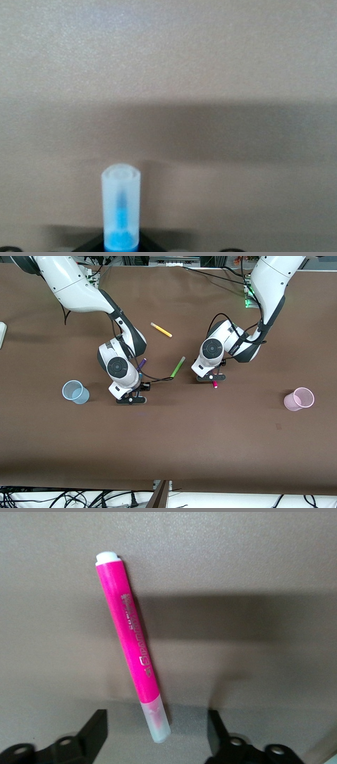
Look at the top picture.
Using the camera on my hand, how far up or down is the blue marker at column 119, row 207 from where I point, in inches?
Should be 1.3 inches up.

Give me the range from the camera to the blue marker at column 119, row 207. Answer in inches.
It's roughly 4.9 inches from the lens.

